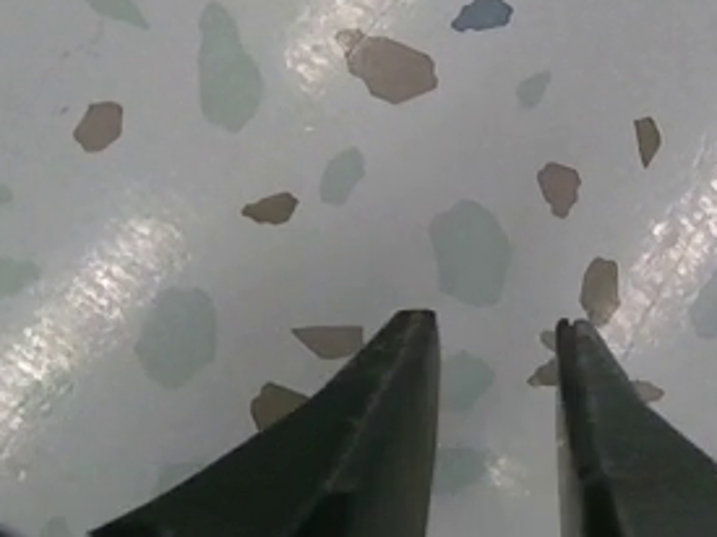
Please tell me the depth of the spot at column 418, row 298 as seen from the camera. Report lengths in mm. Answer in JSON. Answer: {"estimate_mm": 206}
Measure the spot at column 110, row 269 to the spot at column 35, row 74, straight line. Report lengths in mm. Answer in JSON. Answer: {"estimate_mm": 39}
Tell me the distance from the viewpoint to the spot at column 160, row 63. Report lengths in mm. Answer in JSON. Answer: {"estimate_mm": 201}
